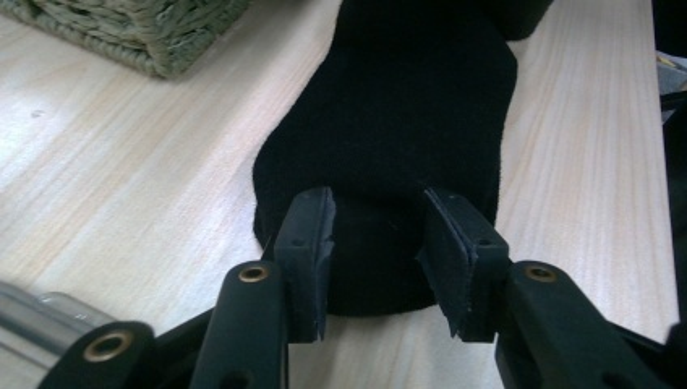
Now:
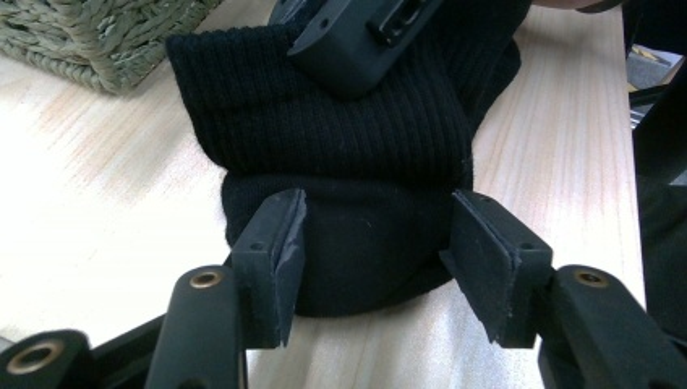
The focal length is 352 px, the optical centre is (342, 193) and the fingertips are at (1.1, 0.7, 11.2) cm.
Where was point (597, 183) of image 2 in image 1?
[627, 178]
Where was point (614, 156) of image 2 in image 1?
[645, 153]
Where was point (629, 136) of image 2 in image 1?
[659, 135]
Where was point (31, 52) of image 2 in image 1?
[90, 36]
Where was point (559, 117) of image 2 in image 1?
[590, 114]
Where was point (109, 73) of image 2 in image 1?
[163, 58]
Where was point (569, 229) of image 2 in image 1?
[601, 223]
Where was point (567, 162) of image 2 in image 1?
[598, 158]
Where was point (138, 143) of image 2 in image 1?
[187, 125]
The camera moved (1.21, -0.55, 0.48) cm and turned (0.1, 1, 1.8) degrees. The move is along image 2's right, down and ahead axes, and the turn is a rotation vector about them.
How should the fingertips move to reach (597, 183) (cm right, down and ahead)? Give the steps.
Match in image 1: (627, 178)
Lens distortion: small, but the parallax is too slight for a reliable depth
Depth ≈ 14.2 cm
Right of the camera = (x − centre x) × depth ÷ focal length = (597 − 342) × 14.2 ÷ 352 = 10.3 cm
Down from the camera = (y − centre y) × depth ÷ focal length = (183 − 193) × 14.2 ÷ 352 = -0.4 cm
Offset = (right, down, depth) − fingertips = (10.3, -0.4, 14.2) − (1.1, 0.7, 11.2) = (9.2, -1.1, 3.0) cm
Between the fingers? no
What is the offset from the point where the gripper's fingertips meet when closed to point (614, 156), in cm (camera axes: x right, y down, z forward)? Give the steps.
Match in image 1: (645, 153)
Lens distortion: small
Corrected for the turn = (645, 153) rotated by (-0.1, -1, -1.8) degrees = (633, 145)
Disparity in x = 633 − 614 = 19 px
Pixels from centre = 633 − 342 = 291 px
Depth = (focal length × move right − pixels from centre × move ahead) ÷ disparity = (352 × 1.21 − 291 × 0.48) ÷ 19 = (425.92 − 139.68) ÷ 19 = 286.24 ÷ 19 = 15.1 cm
Right of the camera = (x − centre x) × depth ÷ focal length = (614 − 342) × 15.1 ÷ 352 = 11.7 cm
Down from the camera = (y − centre y) × depth ÷ focal length = (156 − 193) × 15.1 ÷ 352 = -1.6 cm
Offset = (right, down, depth) − fingertips = (11.7, -1.6, 15.1) − (1.1, 0.7, 11.2) = (10.6, -2.3, 3.9) cm
Between the fingers? no
